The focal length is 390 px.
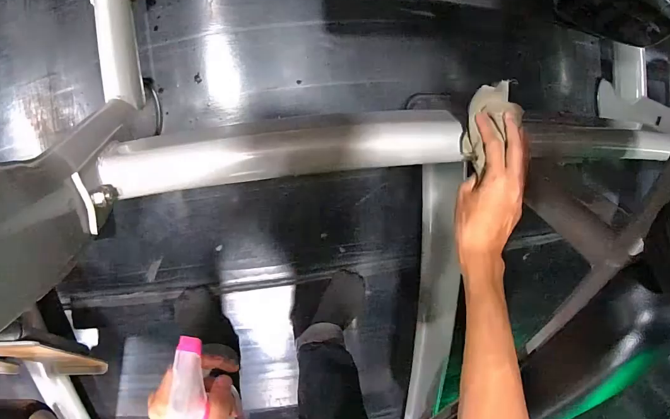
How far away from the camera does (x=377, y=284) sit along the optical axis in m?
0.868

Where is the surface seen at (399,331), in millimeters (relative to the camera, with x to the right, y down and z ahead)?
(168, 298, 928)

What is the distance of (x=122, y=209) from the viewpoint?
0.704 metres

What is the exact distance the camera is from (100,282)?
0.739 metres

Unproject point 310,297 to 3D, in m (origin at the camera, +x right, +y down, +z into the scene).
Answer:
(-0.054, 0.196, 0.857)

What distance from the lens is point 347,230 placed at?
82.7 centimetres

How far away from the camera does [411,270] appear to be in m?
0.861

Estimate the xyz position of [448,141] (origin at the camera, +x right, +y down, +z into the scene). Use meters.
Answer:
(0.141, -0.084, 0.458)

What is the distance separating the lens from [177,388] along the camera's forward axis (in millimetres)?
244

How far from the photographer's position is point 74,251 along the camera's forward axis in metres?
0.304

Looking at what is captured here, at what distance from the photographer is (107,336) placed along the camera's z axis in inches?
30.57

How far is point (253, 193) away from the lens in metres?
0.767

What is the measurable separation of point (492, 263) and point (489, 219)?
46 millimetres

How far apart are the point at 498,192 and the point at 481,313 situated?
0.121 meters

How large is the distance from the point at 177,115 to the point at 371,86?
15.21 inches
